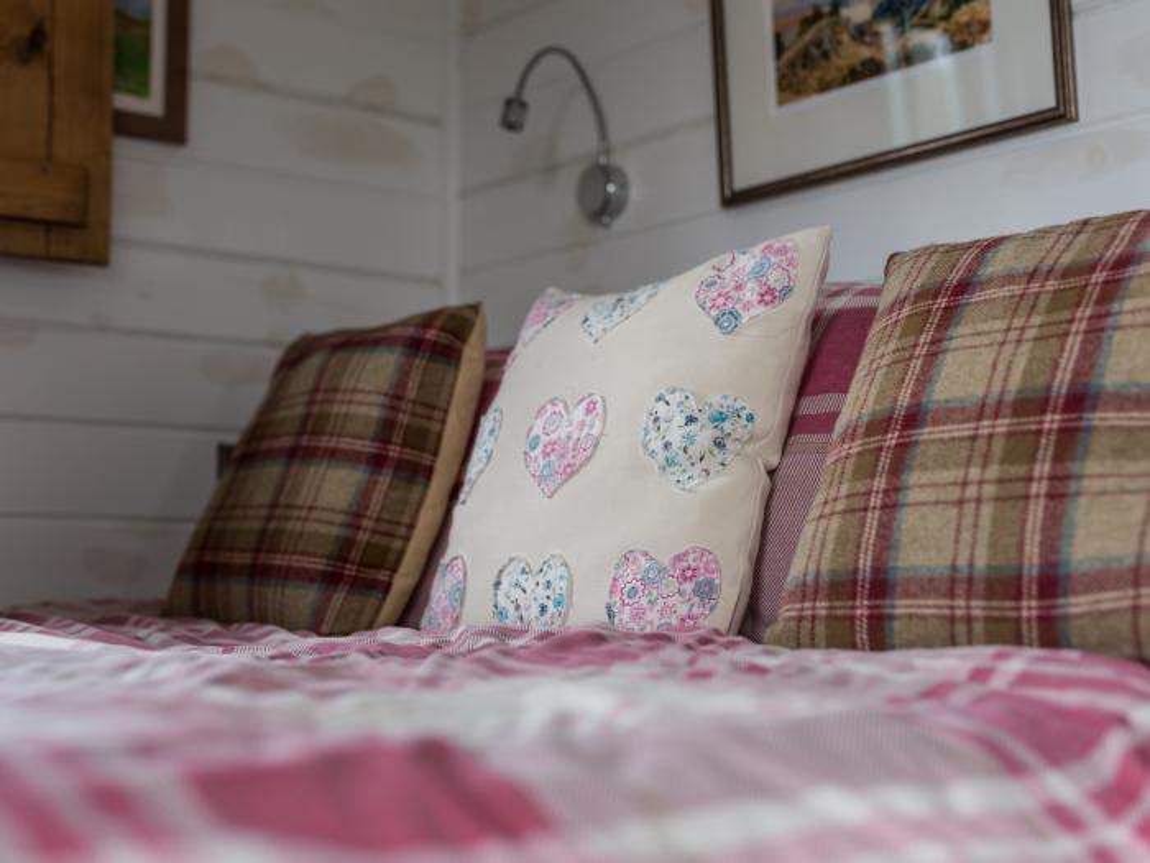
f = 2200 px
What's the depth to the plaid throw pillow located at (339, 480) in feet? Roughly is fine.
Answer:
Close to 8 feet.
